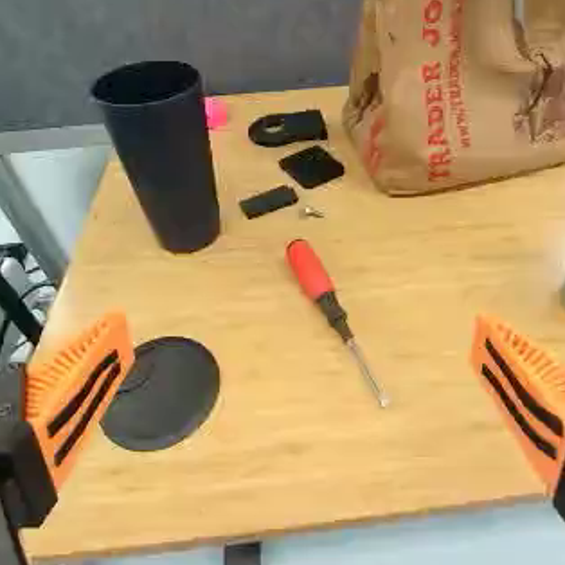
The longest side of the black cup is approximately one hundred eighty-one millimetres.
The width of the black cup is seventy-five millimetres.
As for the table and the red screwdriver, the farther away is the red screwdriver.
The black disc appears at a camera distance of three hundred twenty-eight millimetres.
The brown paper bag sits four hundred twenty-six millimetres from the camera.
